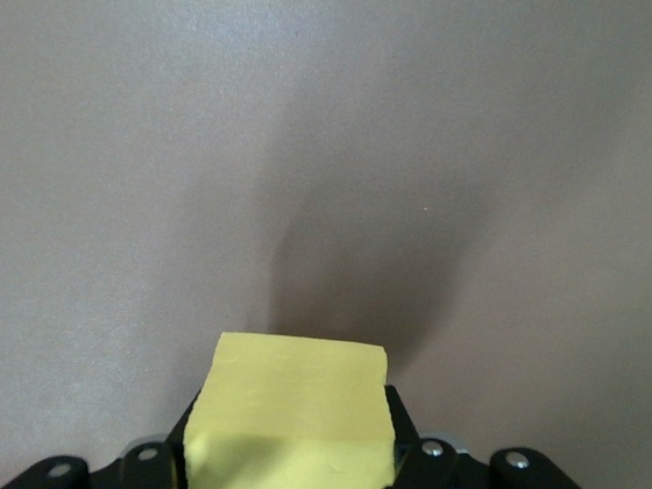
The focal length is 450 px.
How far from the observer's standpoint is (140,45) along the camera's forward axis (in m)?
0.177

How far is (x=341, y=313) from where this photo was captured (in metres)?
0.211

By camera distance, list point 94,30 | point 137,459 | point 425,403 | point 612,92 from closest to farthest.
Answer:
point 137,459, point 94,30, point 612,92, point 425,403

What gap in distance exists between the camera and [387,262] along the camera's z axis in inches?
8.16

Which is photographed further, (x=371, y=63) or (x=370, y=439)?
(x=371, y=63)

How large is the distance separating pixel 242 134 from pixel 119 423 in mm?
148

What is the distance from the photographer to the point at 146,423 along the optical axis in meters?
0.216

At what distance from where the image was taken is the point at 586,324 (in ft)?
0.734

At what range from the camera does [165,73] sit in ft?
0.591

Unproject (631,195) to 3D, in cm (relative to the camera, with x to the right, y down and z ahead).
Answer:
(14.4, -2.3, 20.9)

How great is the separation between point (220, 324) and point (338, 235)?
0.222ft

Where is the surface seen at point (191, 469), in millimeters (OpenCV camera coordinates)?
(-34, 57, 113)

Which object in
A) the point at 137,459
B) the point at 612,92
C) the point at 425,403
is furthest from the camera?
the point at 425,403

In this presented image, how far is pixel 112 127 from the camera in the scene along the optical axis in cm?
18.3

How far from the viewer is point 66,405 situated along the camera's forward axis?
210 millimetres

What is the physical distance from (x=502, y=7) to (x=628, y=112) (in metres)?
0.075

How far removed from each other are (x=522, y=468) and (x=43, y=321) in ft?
0.647

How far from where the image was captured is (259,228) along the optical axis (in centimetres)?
19.9

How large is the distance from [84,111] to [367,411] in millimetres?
159

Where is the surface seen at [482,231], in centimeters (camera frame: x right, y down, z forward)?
(7.2, -0.6, 20.7)

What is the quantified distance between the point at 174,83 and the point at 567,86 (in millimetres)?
168

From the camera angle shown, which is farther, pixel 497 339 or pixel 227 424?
pixel 497 339
